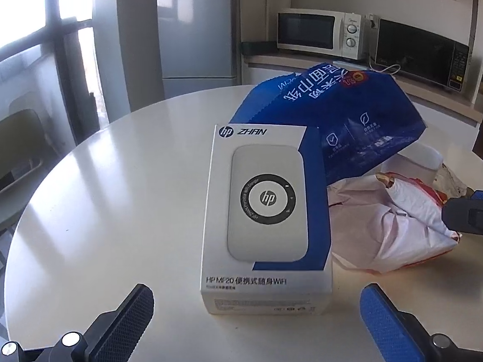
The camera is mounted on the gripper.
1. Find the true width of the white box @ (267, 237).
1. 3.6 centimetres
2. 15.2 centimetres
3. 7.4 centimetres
3
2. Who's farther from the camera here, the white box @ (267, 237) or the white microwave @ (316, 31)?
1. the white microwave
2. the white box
1
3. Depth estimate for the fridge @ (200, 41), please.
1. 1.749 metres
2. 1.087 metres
2
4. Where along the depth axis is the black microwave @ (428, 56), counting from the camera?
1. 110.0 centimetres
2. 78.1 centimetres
2
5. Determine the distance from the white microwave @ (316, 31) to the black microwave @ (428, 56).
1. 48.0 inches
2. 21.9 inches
2
